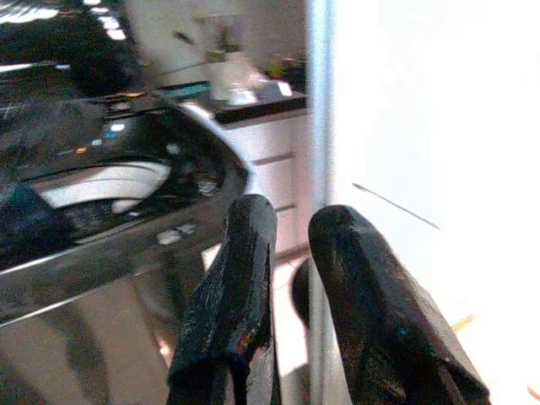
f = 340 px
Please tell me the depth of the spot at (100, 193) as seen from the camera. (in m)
Maybe 0.768m.
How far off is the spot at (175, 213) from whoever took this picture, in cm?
37.4cm.
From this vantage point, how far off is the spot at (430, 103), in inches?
The depth is 9.8in.
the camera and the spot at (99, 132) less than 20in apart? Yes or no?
no
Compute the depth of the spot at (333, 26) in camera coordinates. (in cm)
That's 31.5cm.
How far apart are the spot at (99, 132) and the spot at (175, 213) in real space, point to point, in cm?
roughly 39.7cm
